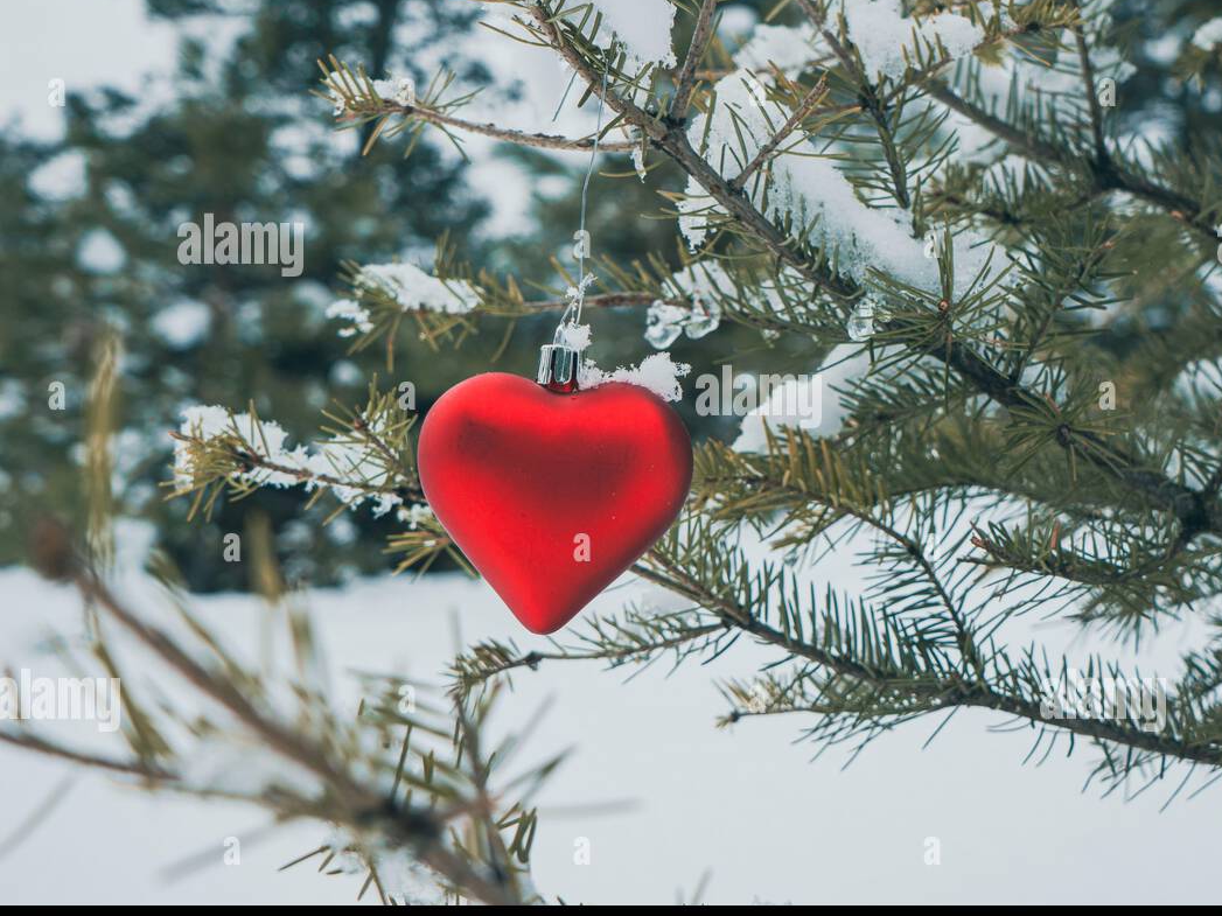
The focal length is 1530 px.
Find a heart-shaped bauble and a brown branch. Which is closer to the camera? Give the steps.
Heart-shaped bauble: pixel (552, 486), depth ≈ 43.5 cm
Brown branch: pixel (500, 131), depth ≈ 38.6 cm
Compare the depths: 38.6 < 43.5
Closer: brown branch
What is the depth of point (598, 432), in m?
0.436
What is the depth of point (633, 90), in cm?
36.2
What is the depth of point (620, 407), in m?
0.439
